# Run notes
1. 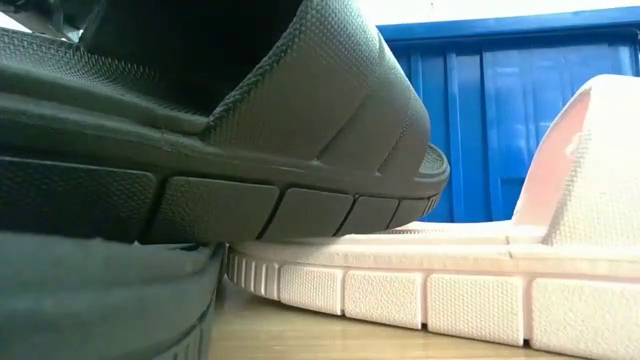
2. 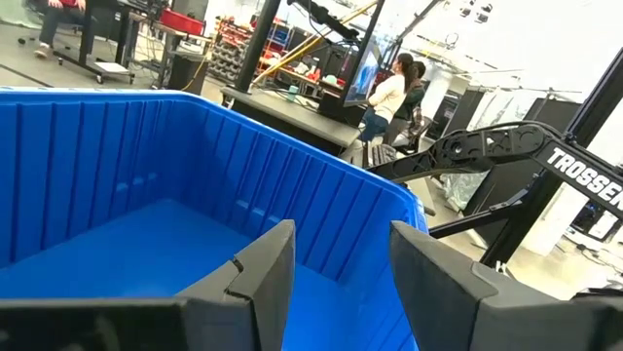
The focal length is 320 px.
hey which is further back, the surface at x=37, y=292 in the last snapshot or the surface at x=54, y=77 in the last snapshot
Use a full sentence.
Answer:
Of the surface at x=37, y=292 in the last snapshot and the surface at x=54, y=77 in the last snapshot, the one with the larger depth is the surface at x=54, y=77 in the last snapshot.
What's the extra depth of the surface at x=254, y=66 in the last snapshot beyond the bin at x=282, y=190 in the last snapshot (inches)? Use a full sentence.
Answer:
Measured from the camera, the surface at x=254, y=66 in the last snapshot sits behind the bin at x=282, y=190 in the last snapshot by 21 inches.
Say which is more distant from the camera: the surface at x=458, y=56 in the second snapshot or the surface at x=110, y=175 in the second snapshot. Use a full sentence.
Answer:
Of the surface at x=458, y=56 in the second snapshot and the surface at x=110, y=175 in the second snapshot, the more distant from the viewpoint is the surface at x=458, y=56 in the second snapshot.
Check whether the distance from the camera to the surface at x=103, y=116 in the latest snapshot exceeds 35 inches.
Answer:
No.
